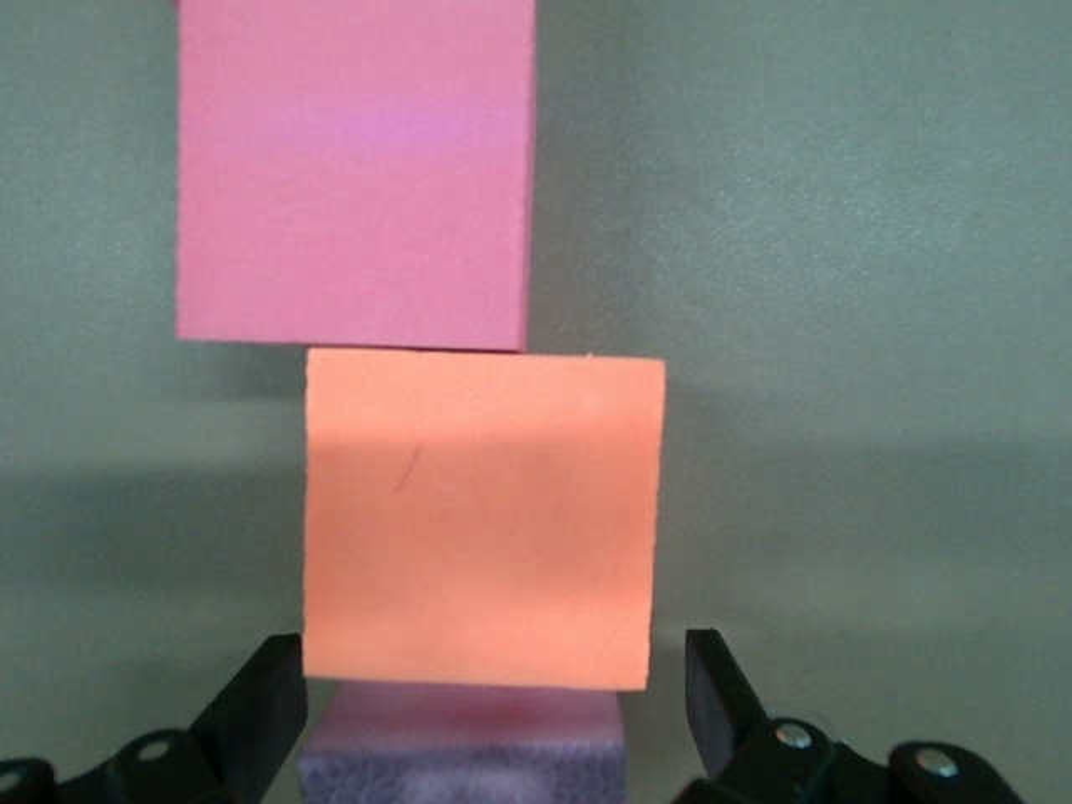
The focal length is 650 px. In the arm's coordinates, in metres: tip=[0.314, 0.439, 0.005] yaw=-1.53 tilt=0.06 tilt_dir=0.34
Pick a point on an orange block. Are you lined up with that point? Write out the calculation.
Orange block: at (486, 484)
Going straight down, the gripper lands at: (497, 640)
Error right in the picture ≈ 0.002 m
Error up in the picture ≈ 0.049 m
Picture right, in the arm's axes = (cos(yaw), sin(yaw)) = (cos(-1.53), sin(-1.53)) = (0.041, -0.999)
Picture up, in the arm's axes = (-sin(yaw), cos(yaw)) = (0.999, 0.041)
Move = error right × picture right + error up × picture up = 0.002 × (0.041, -0.999) + 0.049 × (0.999, 0.041) = (0.049, 0.000) m
New position = tip + move = (0.314, 0.439) + (0.049, 0.000) = (0.363, 0.439) m
Length of the move = √(0.049² + 0.000²) = 0.049 m
Lined up (within 0.02 m)? 0.049 ≥ 0.02, so no
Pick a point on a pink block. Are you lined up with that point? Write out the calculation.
Pink block: at (355, 133)
Going straight down, the gripper lands at: (497, 640)
Error right in the picture ≈ -0.019 m
Error up in the picture ≈ 0.109 m
Picture right, in the arm's axes = (cos(yaw), sin(yaw)) = (cos(-1.53), sin(-1.53)) = (0.041, -0.999)
Picture up, in the arm's axes = (-sin(yaw), cos(yaw)) = (0.999, 0.041)
Move = error right × picture right + error up × picture up = -0.019 × (0.041, -0.999) + 0.109 × (0.999, 0.041) = (0.108, 0.023) m
New position = tip + move = (0.314, 0.439) + (0.108, 0.023) = (0.422, 0.462) m
Length of the move = √(0.108² + 0.023²) = 0.110 m
Lined up (within 0.02 m)? 0.110 ≥ 0.02, so no
